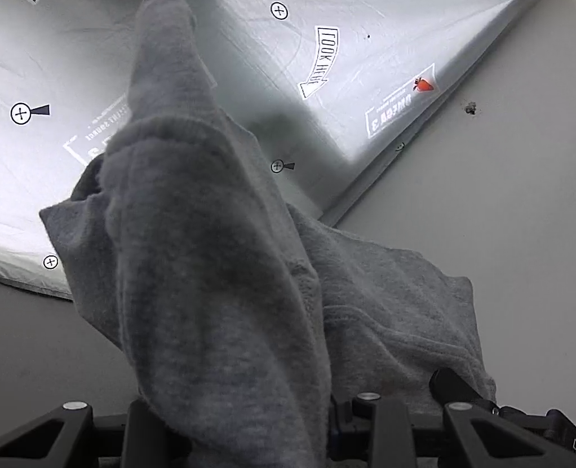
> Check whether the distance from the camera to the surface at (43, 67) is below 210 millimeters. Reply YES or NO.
NO
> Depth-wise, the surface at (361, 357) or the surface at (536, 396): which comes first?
The surface at (361, 357)
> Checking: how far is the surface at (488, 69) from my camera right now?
932 millimeters
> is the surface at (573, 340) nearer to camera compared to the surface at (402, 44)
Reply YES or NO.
YES
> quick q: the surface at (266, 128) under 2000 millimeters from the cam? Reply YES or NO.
YES
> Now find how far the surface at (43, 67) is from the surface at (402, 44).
638 millimeters
